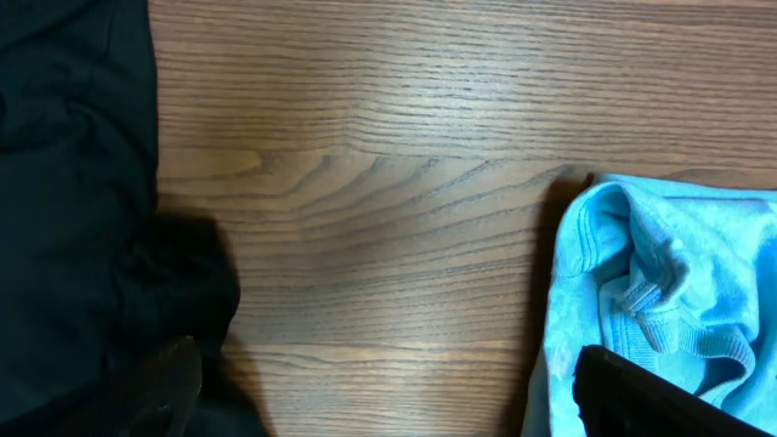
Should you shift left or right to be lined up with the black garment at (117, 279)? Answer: The black garment at (117, 279)? left.
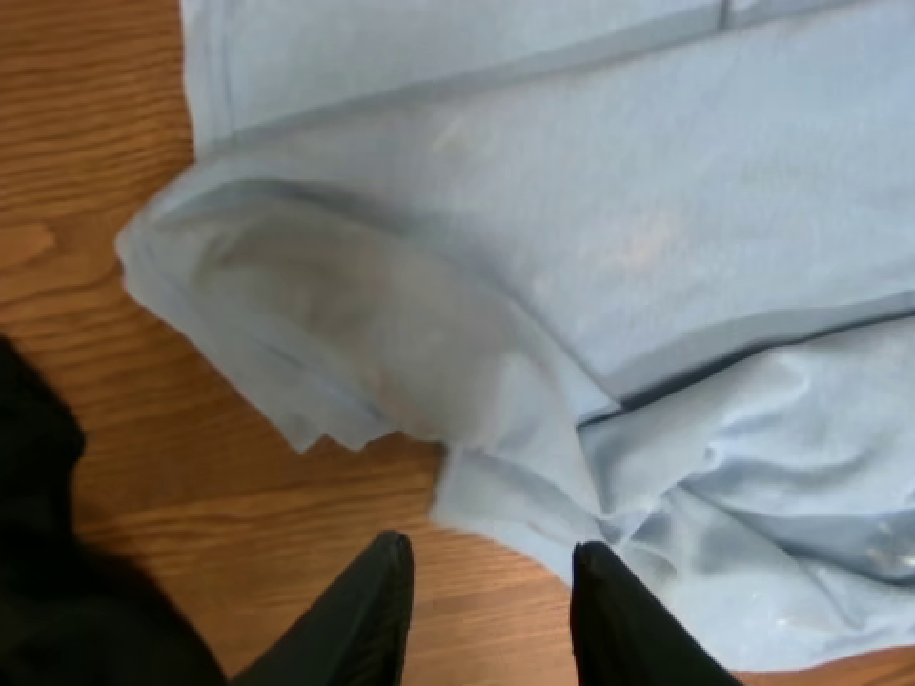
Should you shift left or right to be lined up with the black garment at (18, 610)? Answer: The black garment at (18, 610)? left.
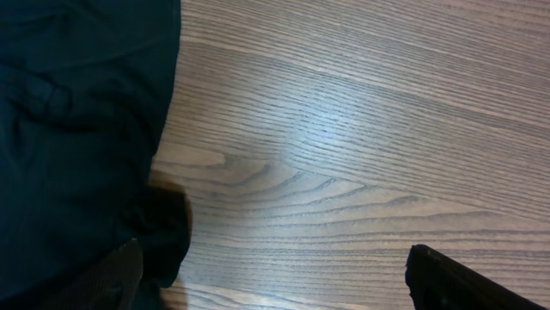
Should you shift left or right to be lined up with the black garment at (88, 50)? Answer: The black garment at (88, 50)? left.
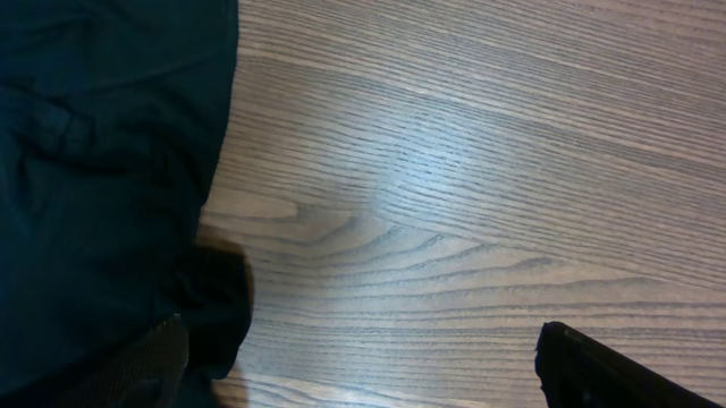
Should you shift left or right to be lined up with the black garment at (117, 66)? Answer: The black garment at (117, 66)? left.
